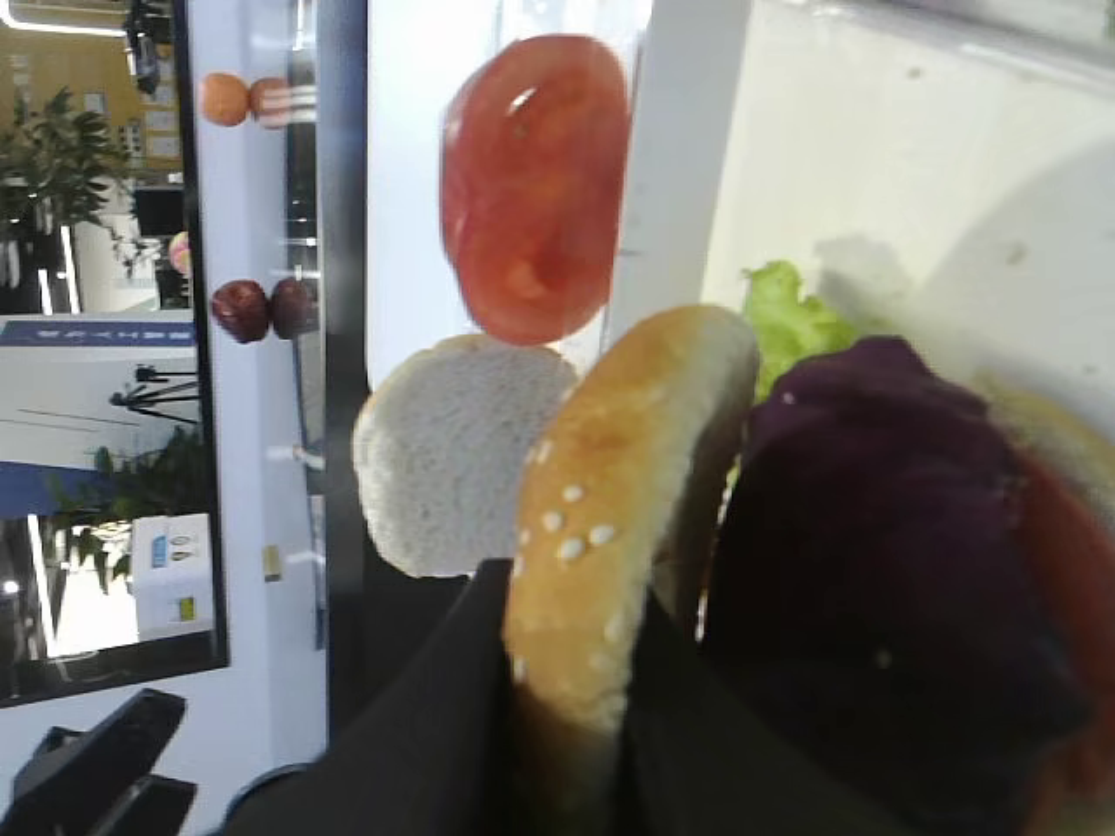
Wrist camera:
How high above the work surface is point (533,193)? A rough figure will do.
4 cm
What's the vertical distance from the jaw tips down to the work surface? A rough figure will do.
8 cm
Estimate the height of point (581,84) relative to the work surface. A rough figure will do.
3 cm
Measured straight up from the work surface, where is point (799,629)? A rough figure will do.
5 cm
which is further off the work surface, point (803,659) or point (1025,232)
point (803,659)
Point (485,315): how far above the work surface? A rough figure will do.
5 cm
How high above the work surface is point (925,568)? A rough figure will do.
4 cm
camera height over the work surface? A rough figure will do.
13 cm
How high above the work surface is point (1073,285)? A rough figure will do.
0 cm
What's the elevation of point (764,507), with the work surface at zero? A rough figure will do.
5 cm
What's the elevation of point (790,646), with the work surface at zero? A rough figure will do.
5 cm
